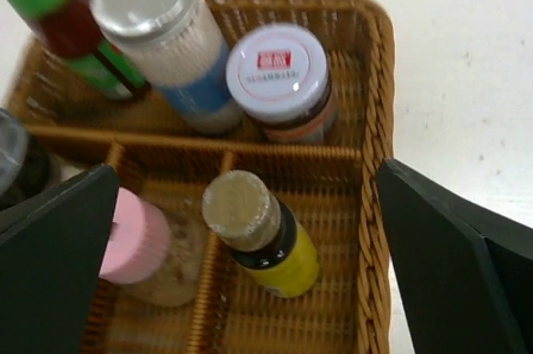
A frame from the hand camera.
how far away is the wicker tray at 242,340 from the white-lidded jar at 276,73
[A] 0.177 metres [B] 0.114 metres [C] 0.275 metres
A

how wide the white-lidded jar at 276,73 is?
[A] 0.014 metres [B] 0.036 metres [C] 0.022 metres [D] 0.058 metres
D

